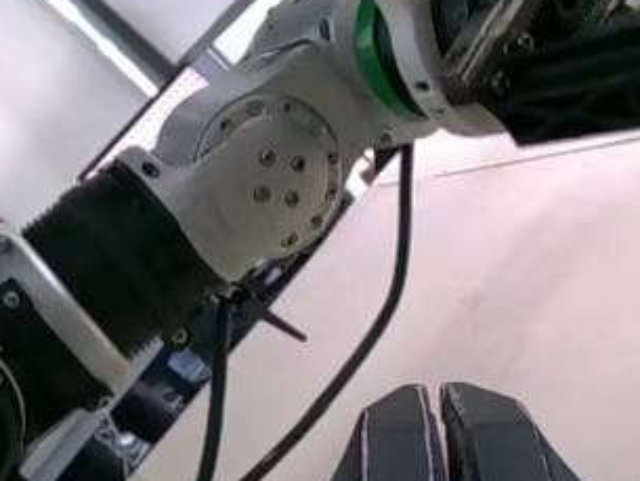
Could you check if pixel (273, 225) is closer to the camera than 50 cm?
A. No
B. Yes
B. Yes
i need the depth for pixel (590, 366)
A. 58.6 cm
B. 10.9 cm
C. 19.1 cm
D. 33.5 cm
D. 33.5 cm
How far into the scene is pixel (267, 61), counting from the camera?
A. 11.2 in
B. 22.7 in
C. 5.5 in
A. 11.2 in
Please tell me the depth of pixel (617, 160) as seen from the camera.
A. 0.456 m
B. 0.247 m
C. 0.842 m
A. 0.456 m
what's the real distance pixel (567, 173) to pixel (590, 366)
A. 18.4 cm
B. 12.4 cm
A. 18.4 cm
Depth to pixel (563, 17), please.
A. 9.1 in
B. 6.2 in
A. 9.1 in
